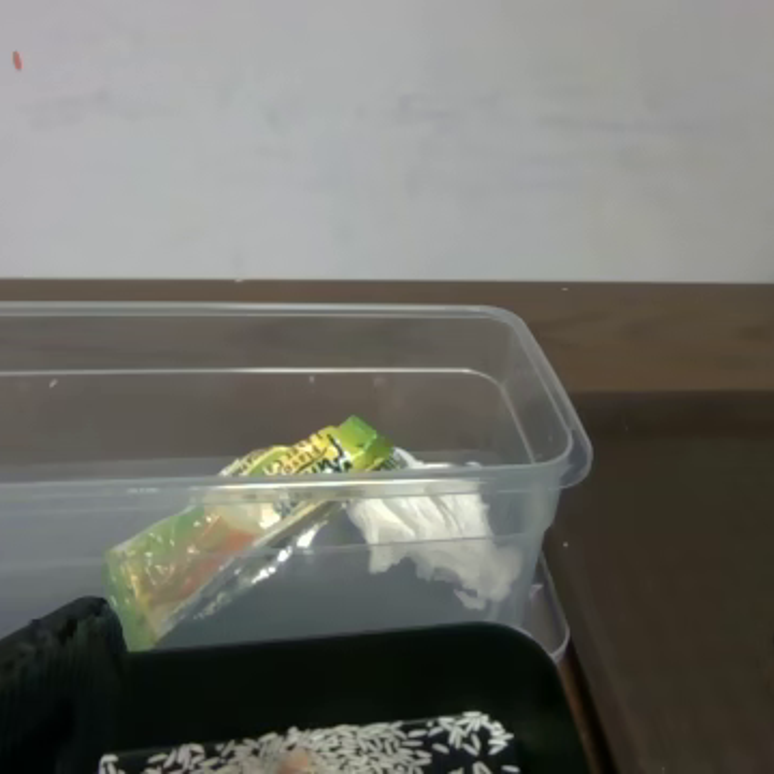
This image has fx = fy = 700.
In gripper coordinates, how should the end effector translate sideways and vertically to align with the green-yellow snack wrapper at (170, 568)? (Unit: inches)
It's 3.8 inches to the left and 3.5 inches down.

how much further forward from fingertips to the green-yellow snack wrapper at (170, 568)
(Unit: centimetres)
11.6 centimetres forward.

